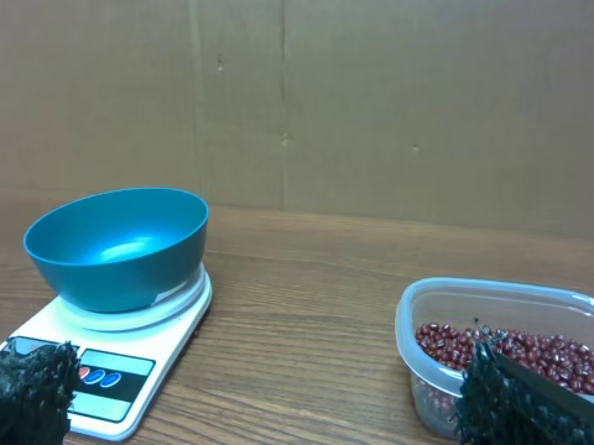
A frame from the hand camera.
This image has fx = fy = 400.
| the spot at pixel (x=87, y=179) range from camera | 29 in |
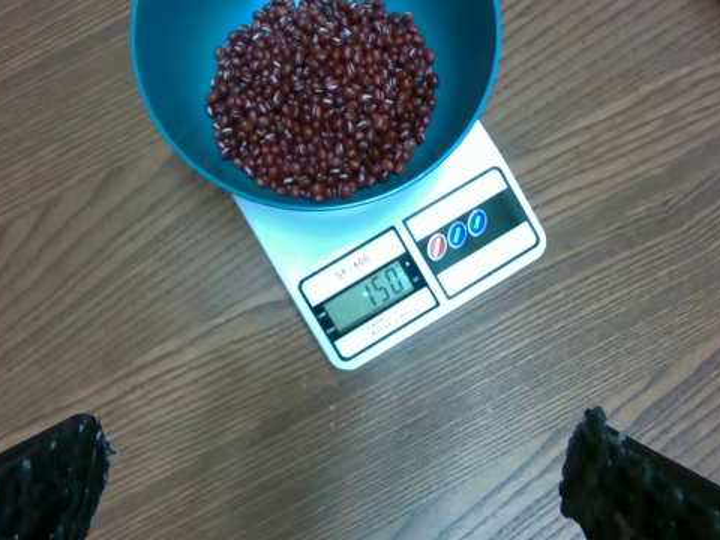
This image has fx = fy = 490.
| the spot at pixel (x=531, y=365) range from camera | 12 in |
